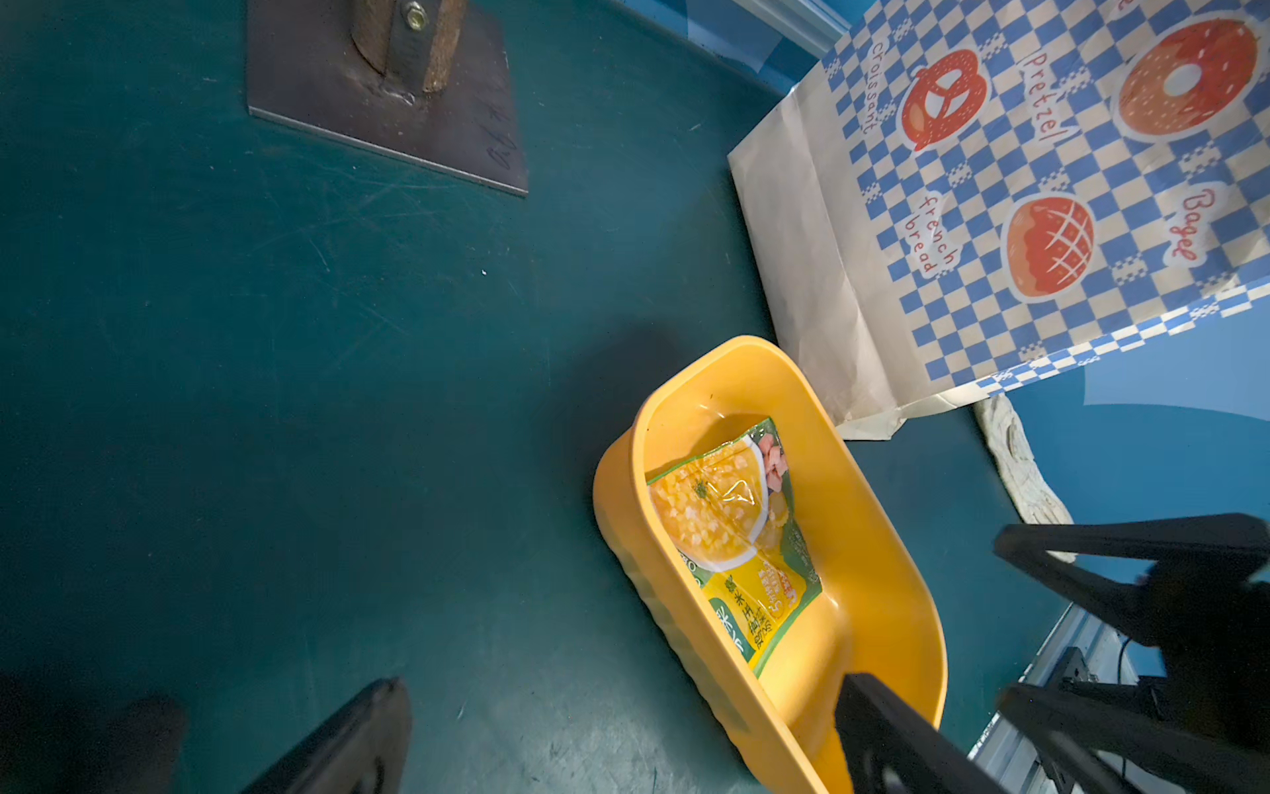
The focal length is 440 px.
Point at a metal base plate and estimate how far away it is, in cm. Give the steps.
Pixel: (311, 78)
Edges: (246, 90), (513, 100)
Size in pixels = sqrt((513 - 246)^2 + (100 - 90)^2) = 267 px
True size: about 14.4 cm
Distance from the camera = focal length * true size / size in pixels = 440 * 14.4 / 267 = 23.7 cm
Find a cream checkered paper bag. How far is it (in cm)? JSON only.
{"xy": [1003, 183], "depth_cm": 27.4}
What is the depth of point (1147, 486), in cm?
63.9
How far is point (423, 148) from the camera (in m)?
0.250
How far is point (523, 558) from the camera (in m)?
0.219
